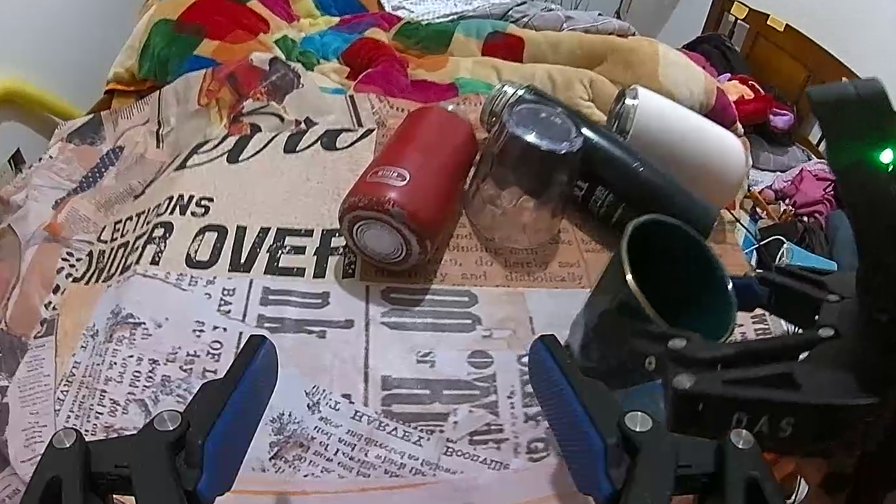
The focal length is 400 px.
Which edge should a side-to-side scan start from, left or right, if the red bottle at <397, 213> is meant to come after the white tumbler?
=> right
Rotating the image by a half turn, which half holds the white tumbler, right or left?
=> left
